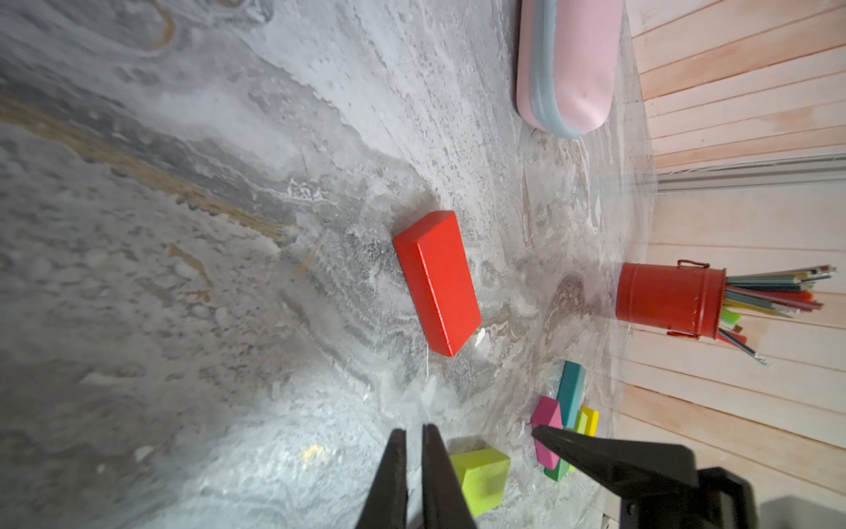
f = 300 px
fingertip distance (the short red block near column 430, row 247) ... 6.6 centimeters
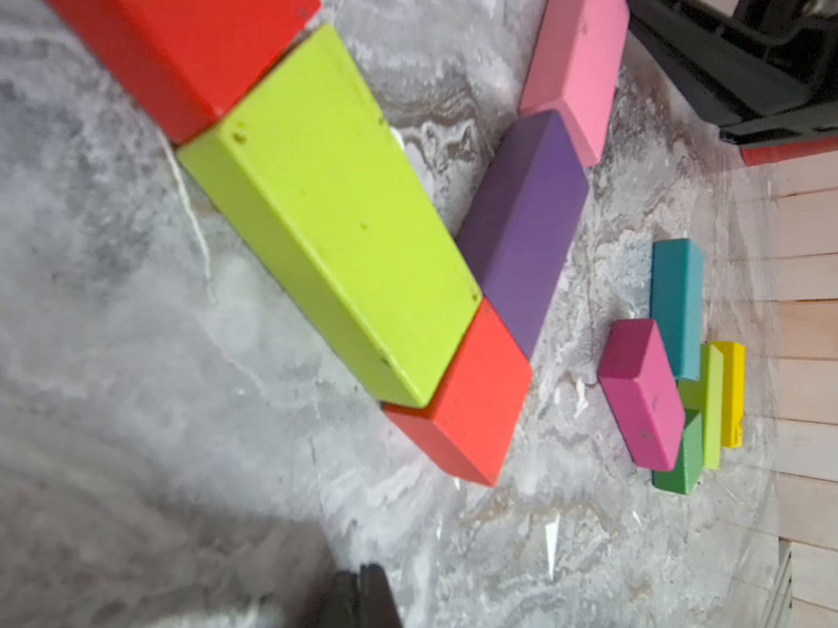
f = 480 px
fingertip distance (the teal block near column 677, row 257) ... 20.5 centimeters
